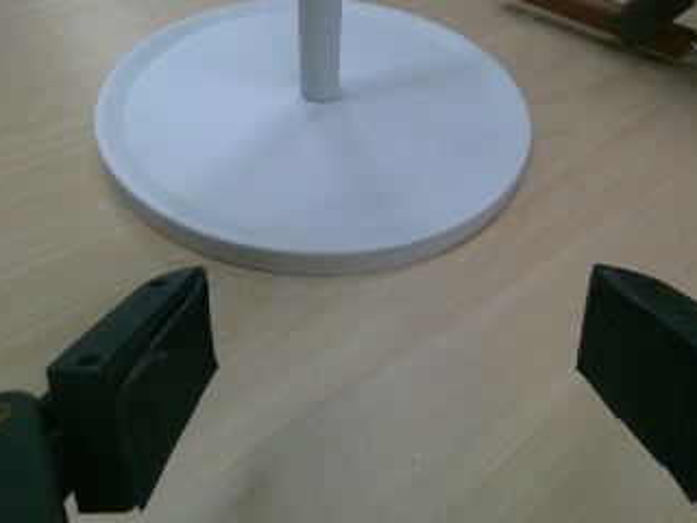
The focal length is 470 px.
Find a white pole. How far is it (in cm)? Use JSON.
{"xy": [325, 75], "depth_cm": 22.1}
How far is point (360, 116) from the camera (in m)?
0.227
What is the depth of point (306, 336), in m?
0.165
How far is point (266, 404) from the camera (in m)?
0.149
